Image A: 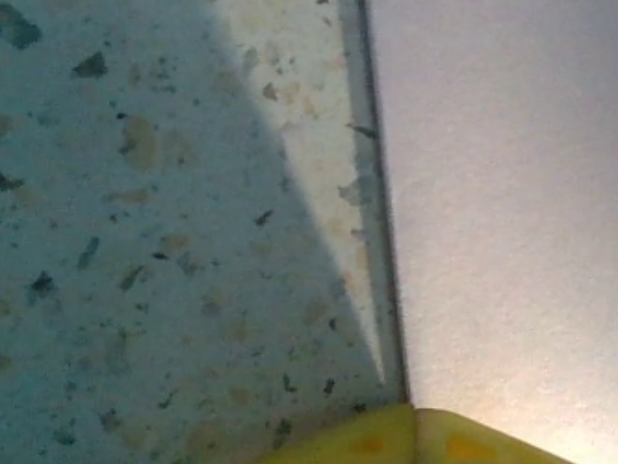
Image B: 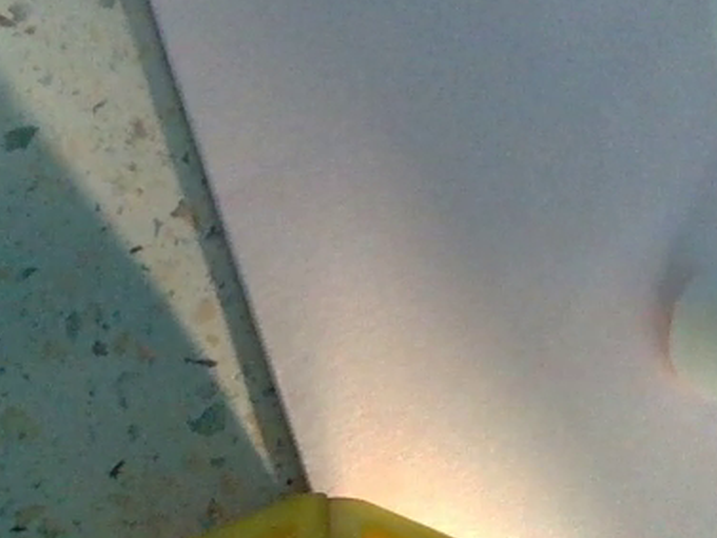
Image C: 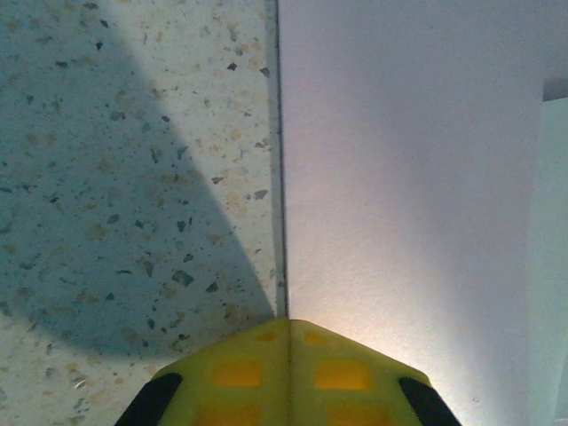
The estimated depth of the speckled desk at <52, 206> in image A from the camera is 0.074 m.
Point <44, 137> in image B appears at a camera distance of 0.079 m.
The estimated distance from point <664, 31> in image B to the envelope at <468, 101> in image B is 0.045 m.
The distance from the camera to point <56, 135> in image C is 0.072 m.
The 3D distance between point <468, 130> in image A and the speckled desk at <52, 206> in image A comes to 0.049 m.
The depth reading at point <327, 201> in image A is 0.085 m.
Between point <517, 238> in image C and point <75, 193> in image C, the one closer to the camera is point <75, 193> in image C.
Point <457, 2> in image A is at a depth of 0.087 m.
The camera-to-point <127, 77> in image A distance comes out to 0.074 m.
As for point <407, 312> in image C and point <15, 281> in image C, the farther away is point <407, 312> in image C.
